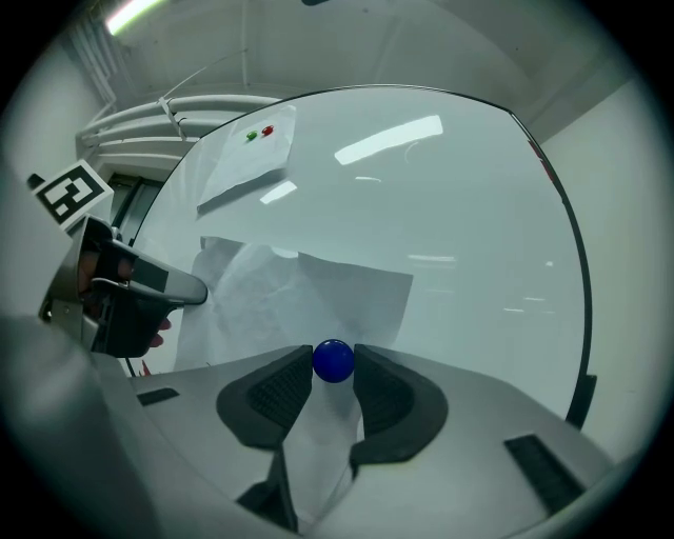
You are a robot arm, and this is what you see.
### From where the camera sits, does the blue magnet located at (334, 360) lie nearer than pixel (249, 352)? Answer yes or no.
Yes.

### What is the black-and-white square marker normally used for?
Visual tracking by a camera.

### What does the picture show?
A fisheye view of a gripper holding a small round blue object in front of a glossy white board with sheets of paper on it, with another handheld device at the left.

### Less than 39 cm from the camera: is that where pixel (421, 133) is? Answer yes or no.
Yes.

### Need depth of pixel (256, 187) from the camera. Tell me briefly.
Approximately 21.3 cm.

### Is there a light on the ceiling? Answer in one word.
Yes

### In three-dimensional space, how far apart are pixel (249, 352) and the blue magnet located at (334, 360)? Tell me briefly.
About 9.7 cm, straight-line.

